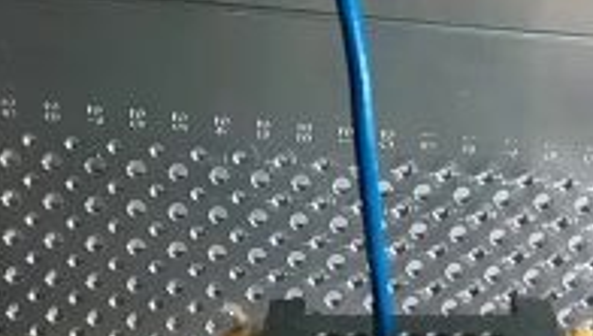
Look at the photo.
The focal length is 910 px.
What's the spatial distance between the spot at (322, 49) and the spot at (346, 258)? Use inches. Roughly is fine.
4 inches
What's the camera depth reading for the spot at (301, 168)? Use inches. Roughly is fine.
18 inches
Estimate depth: the spot at (322, 49). Use inches. Roughly is fine.
17 inches
How far from the camera would you say the spot at (152, 65) is? Use inches. Roughly is fine.
17 inches
